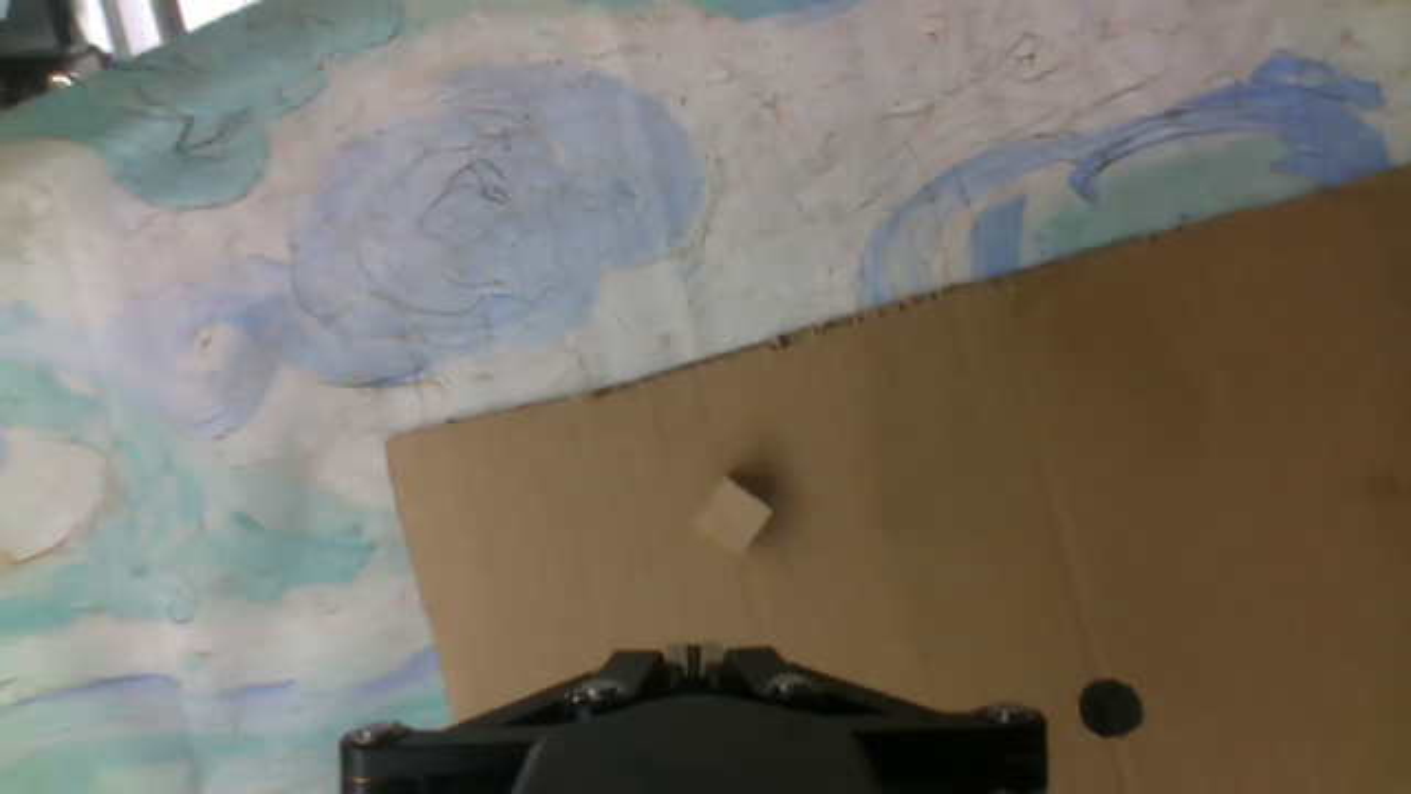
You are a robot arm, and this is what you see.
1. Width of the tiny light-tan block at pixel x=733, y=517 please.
I'd put it at 20 mm.
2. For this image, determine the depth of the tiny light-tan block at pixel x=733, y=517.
342 mm, roughly.
